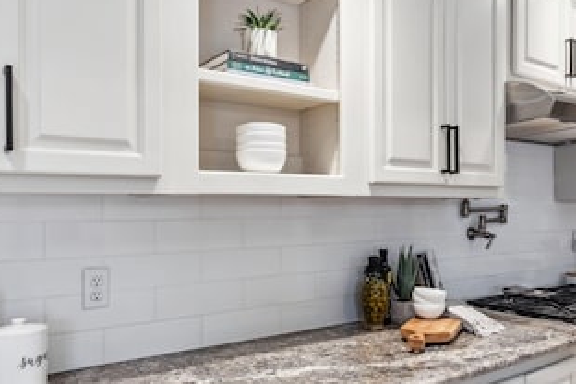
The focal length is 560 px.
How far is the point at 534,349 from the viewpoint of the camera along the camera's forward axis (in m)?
1.67

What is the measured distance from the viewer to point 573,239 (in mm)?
2984

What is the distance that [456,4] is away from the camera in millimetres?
1972

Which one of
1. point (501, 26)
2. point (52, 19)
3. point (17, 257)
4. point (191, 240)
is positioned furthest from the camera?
point (501, 26)

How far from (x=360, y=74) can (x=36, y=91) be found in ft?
3.07

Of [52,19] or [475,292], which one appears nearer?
[52,19]

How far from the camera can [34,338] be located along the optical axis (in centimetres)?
128

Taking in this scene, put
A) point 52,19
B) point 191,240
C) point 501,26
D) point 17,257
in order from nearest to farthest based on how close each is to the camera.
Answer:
1. point 52,19
2. point 17,257
3. point 191,240
4. point 501,26

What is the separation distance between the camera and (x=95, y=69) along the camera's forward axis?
1266 mm

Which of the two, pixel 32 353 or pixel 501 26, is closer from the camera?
pixel 32 353

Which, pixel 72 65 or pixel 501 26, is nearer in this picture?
pixel 72 65

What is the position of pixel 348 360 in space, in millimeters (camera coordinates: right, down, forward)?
(173, 479, 1568)

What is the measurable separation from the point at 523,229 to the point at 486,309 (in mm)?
656

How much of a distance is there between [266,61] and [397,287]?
0.96 m

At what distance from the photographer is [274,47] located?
1665 mm

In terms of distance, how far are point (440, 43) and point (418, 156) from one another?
0.41 metres

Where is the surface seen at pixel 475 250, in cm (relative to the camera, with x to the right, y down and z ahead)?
(85, 26, 250)

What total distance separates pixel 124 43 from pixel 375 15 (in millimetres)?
815

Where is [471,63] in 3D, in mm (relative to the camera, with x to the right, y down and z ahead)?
(670, -464, 2016)

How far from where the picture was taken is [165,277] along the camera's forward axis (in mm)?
1671

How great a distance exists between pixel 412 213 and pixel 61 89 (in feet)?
4.85

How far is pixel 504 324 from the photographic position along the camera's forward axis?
2.01 meters

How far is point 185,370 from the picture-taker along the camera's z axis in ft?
4.94
